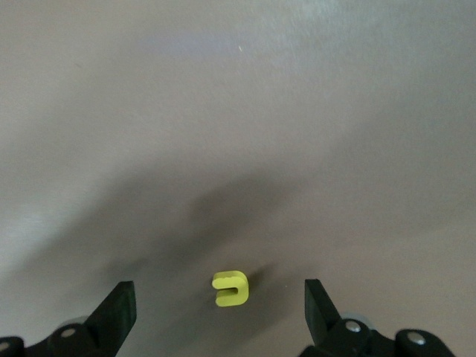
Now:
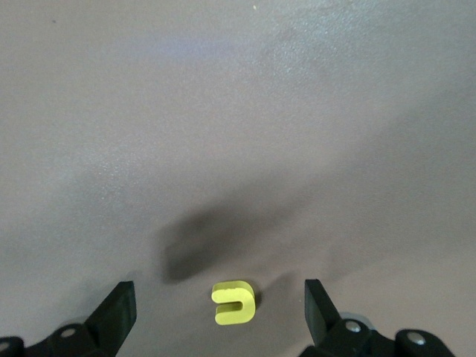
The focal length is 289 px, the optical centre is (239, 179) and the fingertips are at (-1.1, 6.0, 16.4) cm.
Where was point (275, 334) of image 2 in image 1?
[266, 314]
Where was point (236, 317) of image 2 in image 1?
[232, 300]
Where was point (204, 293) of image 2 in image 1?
[206, 277]
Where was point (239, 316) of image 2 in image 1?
[235, 299]
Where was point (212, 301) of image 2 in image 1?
[213, 287]
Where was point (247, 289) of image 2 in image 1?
[241, 278]
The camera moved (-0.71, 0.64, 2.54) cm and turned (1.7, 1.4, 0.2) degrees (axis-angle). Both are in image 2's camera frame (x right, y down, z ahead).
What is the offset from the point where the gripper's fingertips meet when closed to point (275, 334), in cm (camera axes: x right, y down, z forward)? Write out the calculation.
Same point in image 1: (266, 314)
Lens distortion: small
Without the rotation = (266, 314) rotated by (-1.7, -1.4, -0.2) degrees = (260, 324)
Disparity in x = 260 - 275 = -15 px
Pixels from centre = 260 - 239 = 21 px
Depth = (focal length · move right - pixels from centre · move ahead) / disparity = (289 · (-0.71) - 21 · 2.54) / (-15) = (-205.19 - 53.34) / (-15) = -258.53 / (-15) = 17.2 cm
Right of the camera = (x - centre x) · depth / focal length = (275 - 239) · 17.2 / 289 = 2.1 cm
Down from the camera = (y - centre y) · depth / focal length = (334 - 179) · 17.2 / 289 = 9.2 cm
From the fingertips = (right, down, depth) - fingertips = (2.1, 9.2, 17.2) - (-1.1, 6.0, 16.4) = (3.2, 3.2, 0.8) cm
Is that point where the fingertips would close? no
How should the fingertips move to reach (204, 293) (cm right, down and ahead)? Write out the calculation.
Same point in image 1: (206, 277)
Lens distortion: small
Without the rotation = (206, 277) rotated by (-1.7, -1.4, -0.2) degrees = (199, 287)
Disparity in y = 287 - 293 = -6 px, too small to triangulate
Estimated depth ≈ 17.2 cm
Right of the camera = (x - centre x) · depth / focal length = (204 - 239) · 17.2 / 289 = -2.1 cm
Down from the camera = (y - centre y) · depth / focal length = (293 - 179) · 17.2 / 289 = 6.8 cm
From the fingertips = (right, down, depth) - fingertips = (-2.1, 6.8, 17.2) - (-1.1, 6.0, 16.4) = (-1.0, 0.8, 0.8) cm
Is that point where the fingertips would close? maybe
